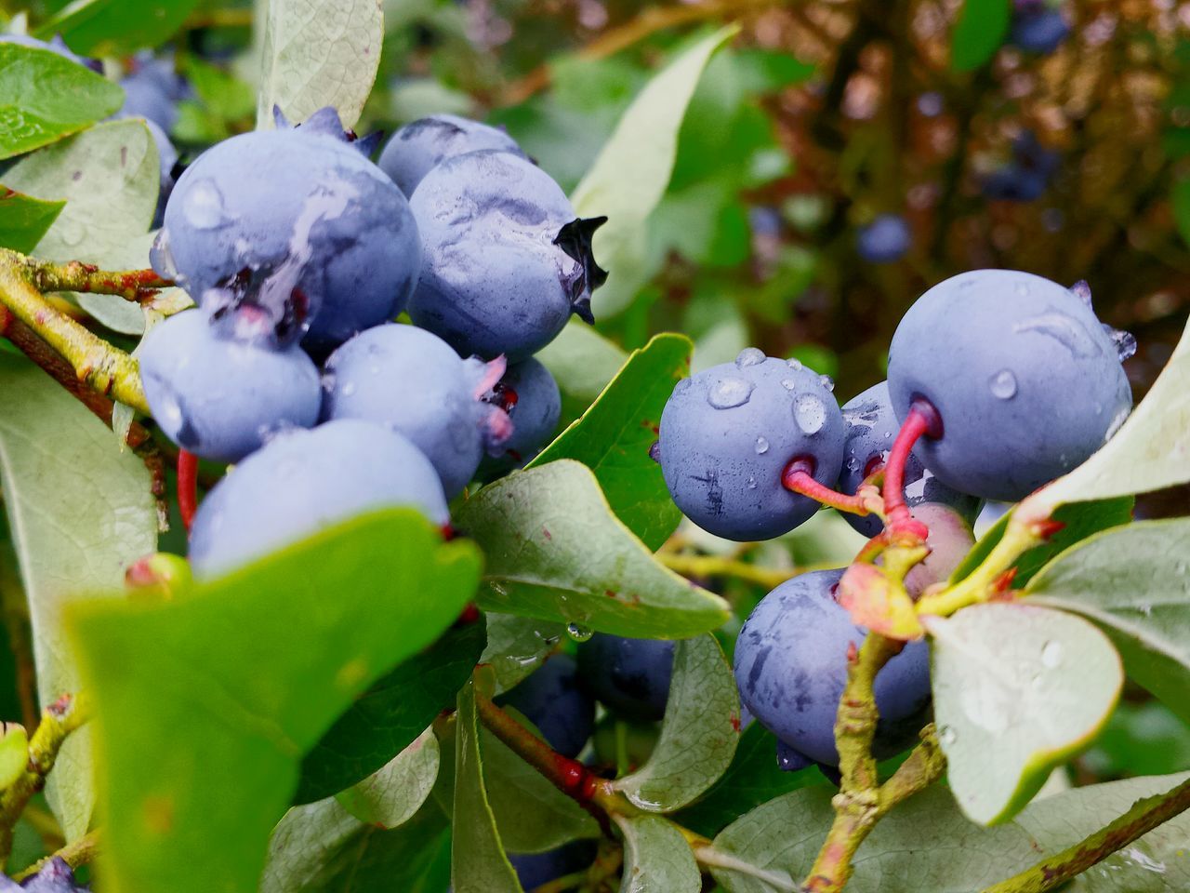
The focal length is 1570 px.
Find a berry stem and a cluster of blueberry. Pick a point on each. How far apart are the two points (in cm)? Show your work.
Berry stem: pixel (820, 491), depth: about 9.9 cm
Cluster of blueberry: pixel (973, 446), depth: about 9.4 cm
Offset in the image plane: about 0.9 cm
Depth offset = 9.9 - 9.4 = 0.5 cm
Distance = sqrt(offset in the image plane^2 + depth offset^2) = sqrt(0.9^2 + 0.5^2) = 1.0 cm
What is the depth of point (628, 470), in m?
0.110
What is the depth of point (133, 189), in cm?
12.1
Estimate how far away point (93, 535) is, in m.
0.111
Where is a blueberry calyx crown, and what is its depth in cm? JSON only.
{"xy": [586, 259], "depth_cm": 10.4}
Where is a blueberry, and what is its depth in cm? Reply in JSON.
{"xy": [290, 233], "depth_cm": 8.9}
